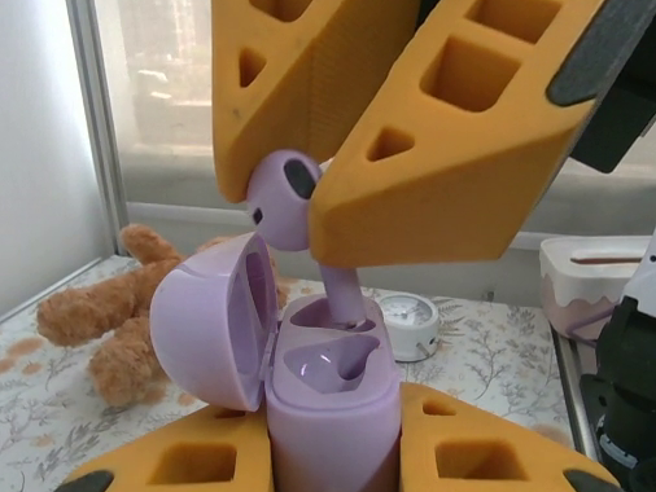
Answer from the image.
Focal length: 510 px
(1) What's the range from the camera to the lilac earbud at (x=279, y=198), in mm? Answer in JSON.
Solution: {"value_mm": 74}
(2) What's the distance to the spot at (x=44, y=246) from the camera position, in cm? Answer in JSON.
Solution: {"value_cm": 81.6}
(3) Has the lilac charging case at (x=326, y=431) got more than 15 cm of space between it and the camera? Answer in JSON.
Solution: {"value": false}
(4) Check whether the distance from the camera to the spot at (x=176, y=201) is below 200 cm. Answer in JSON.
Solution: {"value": true}
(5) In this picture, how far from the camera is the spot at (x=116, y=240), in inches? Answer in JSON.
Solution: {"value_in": 36.2}
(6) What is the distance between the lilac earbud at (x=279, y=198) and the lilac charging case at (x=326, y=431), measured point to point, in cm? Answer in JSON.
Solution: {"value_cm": 3.3}
